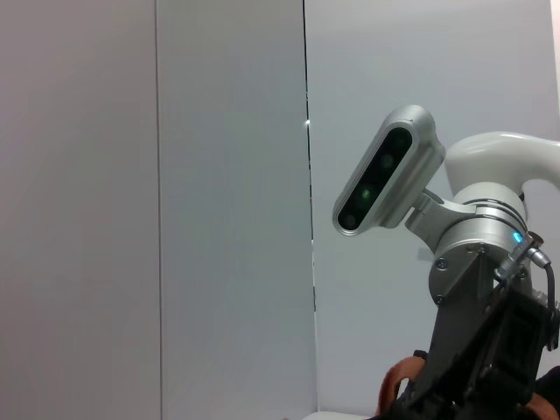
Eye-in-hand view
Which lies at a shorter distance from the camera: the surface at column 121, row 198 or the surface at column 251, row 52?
the surface at column 121, row 198
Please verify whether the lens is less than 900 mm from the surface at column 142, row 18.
yes
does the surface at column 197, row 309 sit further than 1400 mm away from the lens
no
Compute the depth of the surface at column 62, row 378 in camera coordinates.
489 mm
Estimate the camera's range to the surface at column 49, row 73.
497 mm
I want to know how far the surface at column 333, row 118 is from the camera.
954 mm
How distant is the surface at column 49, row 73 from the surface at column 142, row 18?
160 mm
